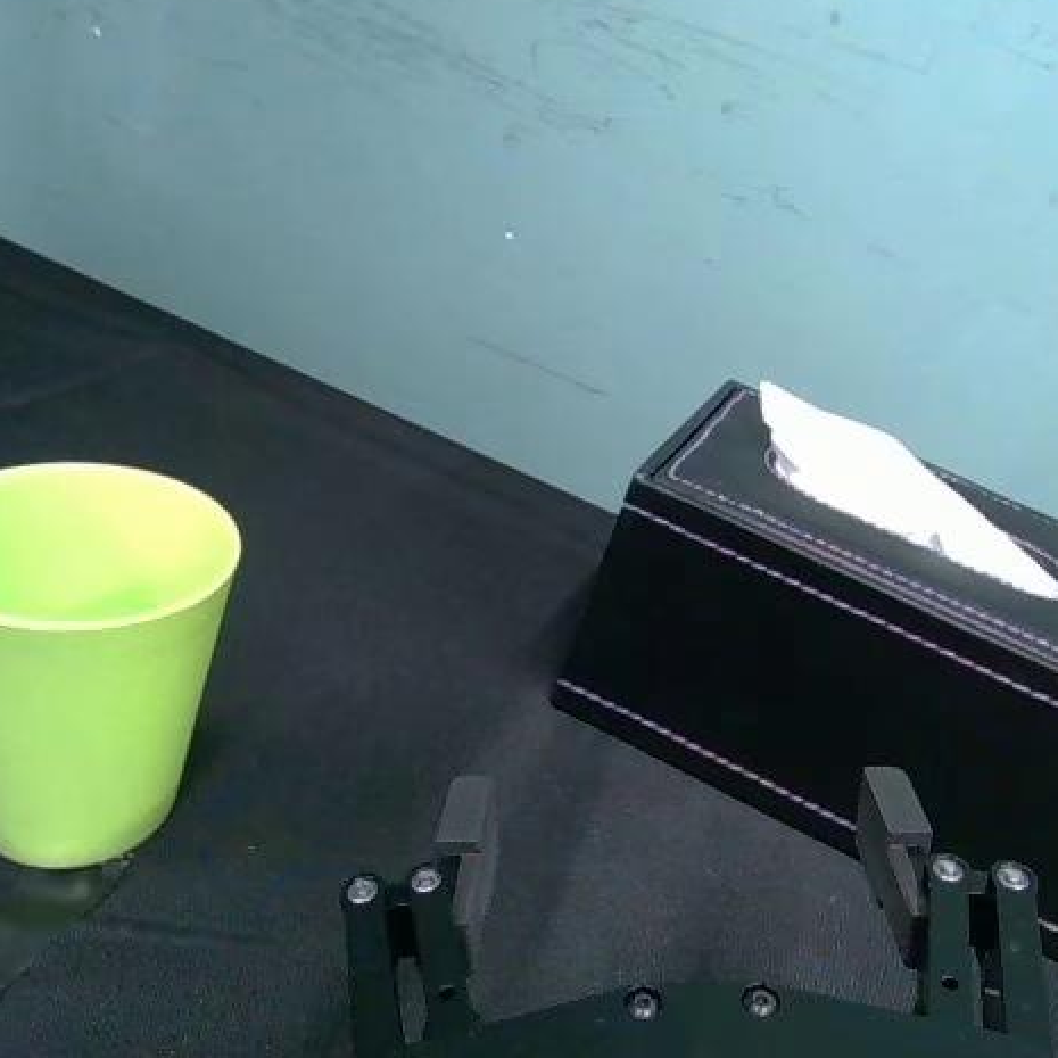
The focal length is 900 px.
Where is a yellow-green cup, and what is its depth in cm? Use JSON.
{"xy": [69, 585], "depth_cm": 22.0}
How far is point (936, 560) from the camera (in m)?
0.28
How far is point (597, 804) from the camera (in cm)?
28.5
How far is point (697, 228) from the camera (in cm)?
63.6
